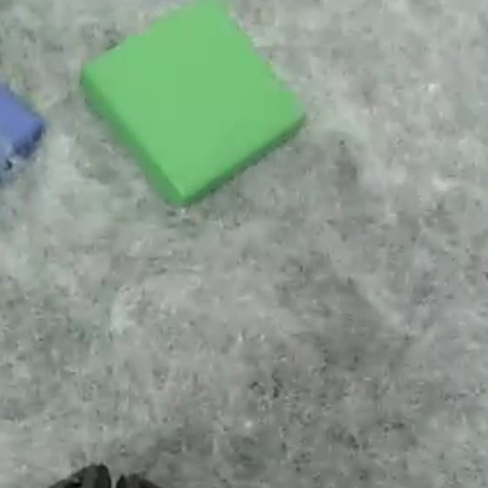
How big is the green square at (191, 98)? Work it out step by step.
Physical size ~ 3.8 cm
Edge pixels: (140, 33), (245, 166)
Apparent size = sqrt((245 - 140)**2 + (166 - 33)**2) = 169 px
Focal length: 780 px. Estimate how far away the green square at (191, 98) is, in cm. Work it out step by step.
Distance from the camera = focal length * physical size / apparent size = 780 * 3.8 / 169 = 17.5 cm
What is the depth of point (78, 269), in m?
0.166
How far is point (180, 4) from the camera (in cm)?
18.7
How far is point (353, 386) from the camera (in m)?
0.173
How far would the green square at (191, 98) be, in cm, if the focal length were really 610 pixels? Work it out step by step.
Distance from the camera = focal length * physical size / apparent size = 610 * 3.8 / 169 = 13.7 cm
